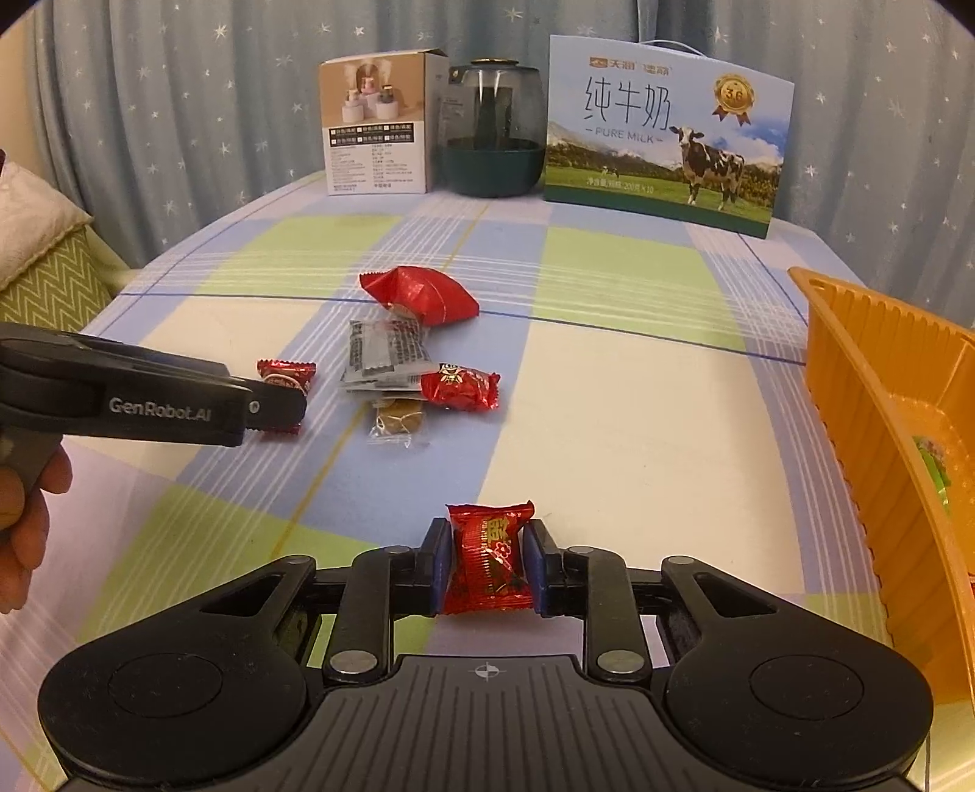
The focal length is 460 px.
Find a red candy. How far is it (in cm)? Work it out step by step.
Position in the image: (455, 386)
Endpoints: (420, 380), (497, 395)
Apparent span = sqrt((497 - 420)^2 + (395 - 380)^2) = 78 px
True span: about 3.8 cm
Distance = focal length * true span / apparent span = 460 * 3.8 / 78 = 22.4 cm
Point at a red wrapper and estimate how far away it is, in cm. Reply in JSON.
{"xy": [421, 292], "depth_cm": 25.9}
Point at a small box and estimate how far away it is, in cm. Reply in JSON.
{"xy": [381, 103], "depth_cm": 42.6}
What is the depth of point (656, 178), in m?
0.428
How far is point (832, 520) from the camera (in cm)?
17.1
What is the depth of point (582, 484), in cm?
19.3
